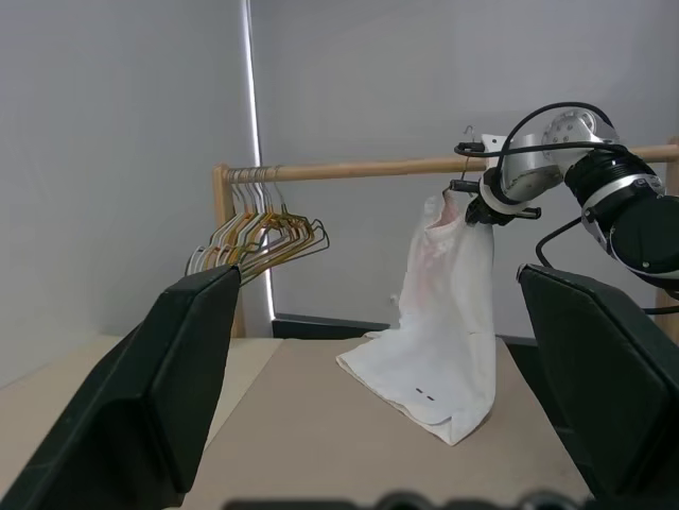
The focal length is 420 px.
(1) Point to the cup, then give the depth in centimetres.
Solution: not in frame
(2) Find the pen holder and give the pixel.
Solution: no pen holder in view
